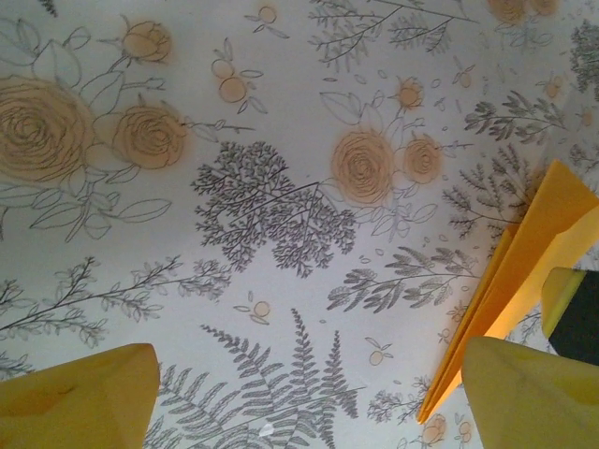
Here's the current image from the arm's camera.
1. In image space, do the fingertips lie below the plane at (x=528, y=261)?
yes
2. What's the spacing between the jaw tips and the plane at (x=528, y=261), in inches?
about 7.7 inches
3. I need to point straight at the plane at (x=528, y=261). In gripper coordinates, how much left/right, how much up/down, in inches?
right: 5.5 inches, down: 1.9 inches
